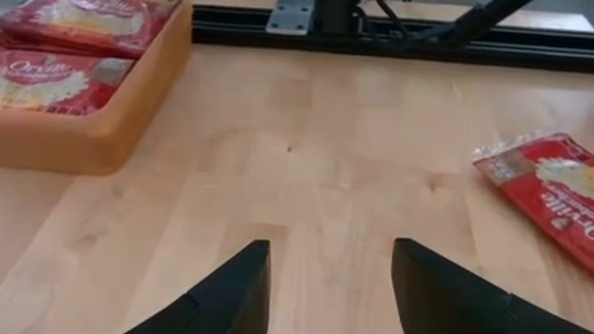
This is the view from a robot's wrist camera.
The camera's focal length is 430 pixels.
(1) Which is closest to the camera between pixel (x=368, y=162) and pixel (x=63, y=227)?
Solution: Pixel (x=63, y=227).
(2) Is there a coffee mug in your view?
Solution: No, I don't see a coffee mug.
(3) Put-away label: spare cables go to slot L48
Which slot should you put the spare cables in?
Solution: Slot L48
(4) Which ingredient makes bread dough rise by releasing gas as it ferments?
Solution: Yeast
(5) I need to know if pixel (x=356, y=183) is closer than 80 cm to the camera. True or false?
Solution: True.
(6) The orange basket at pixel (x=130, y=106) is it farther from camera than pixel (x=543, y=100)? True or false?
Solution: False.
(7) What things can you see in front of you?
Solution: Red packets, an orange bin, a wooden table, black gripper fingers
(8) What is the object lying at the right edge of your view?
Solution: It is a red packet with Orville printed on it.
